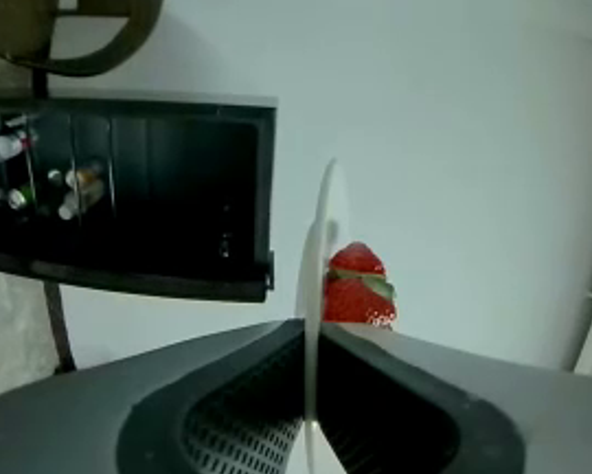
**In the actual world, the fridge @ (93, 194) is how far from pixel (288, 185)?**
Approximately 62.4 cm.

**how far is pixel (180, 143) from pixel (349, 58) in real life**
Approximately 61.4 cm.

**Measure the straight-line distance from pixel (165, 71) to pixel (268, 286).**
Approximately 82.1 cm.

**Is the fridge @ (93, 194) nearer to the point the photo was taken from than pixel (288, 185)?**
Yes.

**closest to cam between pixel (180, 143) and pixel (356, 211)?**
Pixel (180, 143).

